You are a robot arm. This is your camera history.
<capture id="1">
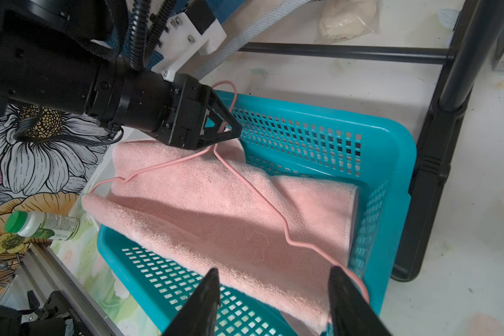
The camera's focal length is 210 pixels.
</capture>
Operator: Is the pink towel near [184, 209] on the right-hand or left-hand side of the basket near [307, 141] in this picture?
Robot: Left
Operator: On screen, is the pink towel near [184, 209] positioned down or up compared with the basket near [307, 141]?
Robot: Down
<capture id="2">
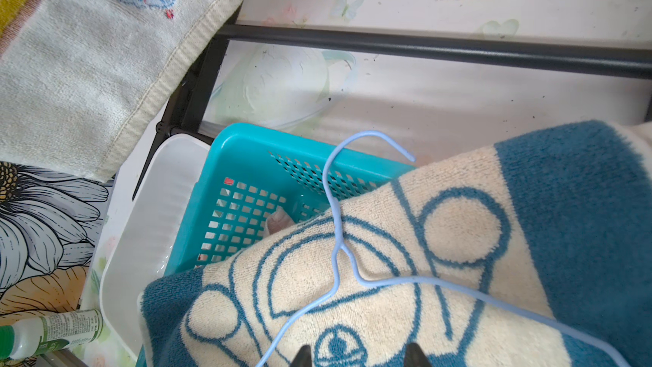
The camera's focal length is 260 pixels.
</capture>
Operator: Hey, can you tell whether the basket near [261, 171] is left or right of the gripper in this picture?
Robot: Left
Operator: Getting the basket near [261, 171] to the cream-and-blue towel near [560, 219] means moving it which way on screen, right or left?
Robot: Right
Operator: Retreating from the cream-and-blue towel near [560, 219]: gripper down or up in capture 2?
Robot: Down
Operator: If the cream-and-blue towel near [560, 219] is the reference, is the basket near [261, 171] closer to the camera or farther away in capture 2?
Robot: Farther
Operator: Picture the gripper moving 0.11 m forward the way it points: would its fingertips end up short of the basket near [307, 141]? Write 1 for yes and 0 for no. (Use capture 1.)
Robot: 1
